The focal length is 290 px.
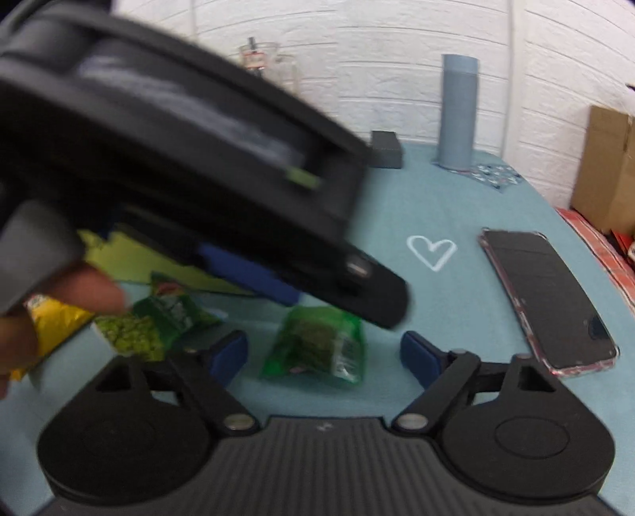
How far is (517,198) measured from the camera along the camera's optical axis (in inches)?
13.00

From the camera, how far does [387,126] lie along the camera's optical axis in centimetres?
55.3

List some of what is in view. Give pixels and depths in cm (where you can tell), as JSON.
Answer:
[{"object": "grey cylinder", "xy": [458, 111], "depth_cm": 36.8}, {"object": "green pea packet", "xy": [159, 322], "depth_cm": 14.8}, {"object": "yellow packet", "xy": [52, 322]}, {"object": "small black box", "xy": [385, 149], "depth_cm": 40.7}]

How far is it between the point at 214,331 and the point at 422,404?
14.5cm

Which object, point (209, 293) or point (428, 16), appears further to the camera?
point (428, 16)

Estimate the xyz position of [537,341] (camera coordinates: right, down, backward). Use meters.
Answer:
(0.132, 0.050, -0.146)

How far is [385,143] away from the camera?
0.437m

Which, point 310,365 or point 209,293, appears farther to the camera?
point 209,293

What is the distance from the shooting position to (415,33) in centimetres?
42.5

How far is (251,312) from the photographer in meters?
0.187

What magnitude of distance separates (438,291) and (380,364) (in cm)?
7.4

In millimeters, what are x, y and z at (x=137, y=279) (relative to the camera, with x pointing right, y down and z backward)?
(-157, 14, -211)

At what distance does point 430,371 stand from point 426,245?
6.15 inches

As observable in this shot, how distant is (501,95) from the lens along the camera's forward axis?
0.453m

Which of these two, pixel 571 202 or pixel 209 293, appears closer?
pixel 209 293

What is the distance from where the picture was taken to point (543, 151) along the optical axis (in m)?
0.487

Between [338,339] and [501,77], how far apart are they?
611mm

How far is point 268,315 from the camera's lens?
185 millimetres
